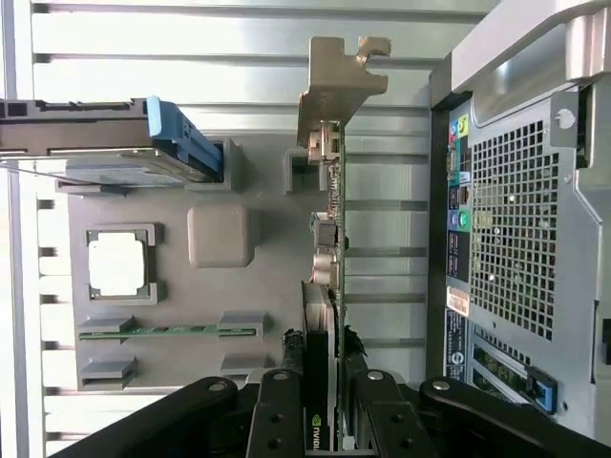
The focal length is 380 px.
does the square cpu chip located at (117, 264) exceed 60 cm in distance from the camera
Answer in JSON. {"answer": false}
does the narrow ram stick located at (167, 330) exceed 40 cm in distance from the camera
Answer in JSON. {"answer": false}
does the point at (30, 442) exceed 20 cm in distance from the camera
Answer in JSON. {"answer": true}
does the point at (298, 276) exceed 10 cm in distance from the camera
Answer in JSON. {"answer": true}
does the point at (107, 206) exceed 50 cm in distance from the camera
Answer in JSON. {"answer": false}
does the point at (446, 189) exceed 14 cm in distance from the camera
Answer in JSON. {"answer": true}
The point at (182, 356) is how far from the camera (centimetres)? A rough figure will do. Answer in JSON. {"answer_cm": 31}
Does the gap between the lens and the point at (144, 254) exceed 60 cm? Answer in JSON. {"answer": false}
